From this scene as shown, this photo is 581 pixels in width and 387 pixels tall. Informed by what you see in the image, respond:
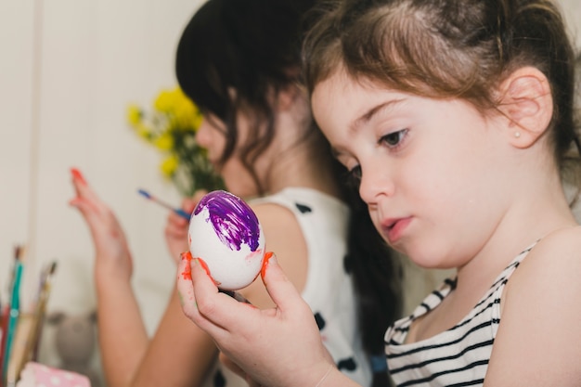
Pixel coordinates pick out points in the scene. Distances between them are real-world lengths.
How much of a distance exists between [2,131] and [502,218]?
112cm

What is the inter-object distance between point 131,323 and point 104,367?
0.08m

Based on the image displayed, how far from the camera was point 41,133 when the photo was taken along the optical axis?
1.51 metres

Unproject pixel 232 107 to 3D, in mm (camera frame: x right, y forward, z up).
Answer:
(-85, 1060, 127)

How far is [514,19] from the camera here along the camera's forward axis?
0.74m

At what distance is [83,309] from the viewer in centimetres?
154

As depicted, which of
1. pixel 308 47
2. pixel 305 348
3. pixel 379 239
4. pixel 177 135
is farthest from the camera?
pixel 177 135

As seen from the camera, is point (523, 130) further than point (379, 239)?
No

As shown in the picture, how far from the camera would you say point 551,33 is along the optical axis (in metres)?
0.76

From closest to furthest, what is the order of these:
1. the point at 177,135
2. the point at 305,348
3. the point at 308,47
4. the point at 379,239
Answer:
the point at 305,348 → the point at 308,47 → the point at 379,239 → the point at 177,135

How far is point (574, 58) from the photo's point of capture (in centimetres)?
80

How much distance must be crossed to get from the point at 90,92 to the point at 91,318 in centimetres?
48

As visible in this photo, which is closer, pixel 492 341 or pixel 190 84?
pixel 492 341

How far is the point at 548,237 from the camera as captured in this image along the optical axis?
0.62 meters

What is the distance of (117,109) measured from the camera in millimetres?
1565

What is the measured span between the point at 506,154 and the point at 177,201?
1015mm

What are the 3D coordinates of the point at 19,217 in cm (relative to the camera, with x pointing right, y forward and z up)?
(-56, 150, -5)

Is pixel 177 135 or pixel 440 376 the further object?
pixel 177 135

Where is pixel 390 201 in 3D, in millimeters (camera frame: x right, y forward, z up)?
(98, 711, -8)

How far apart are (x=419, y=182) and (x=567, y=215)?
0.17 m

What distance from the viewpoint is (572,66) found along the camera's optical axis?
785mm

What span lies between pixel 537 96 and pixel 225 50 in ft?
1.59

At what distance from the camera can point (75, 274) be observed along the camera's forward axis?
1.54m
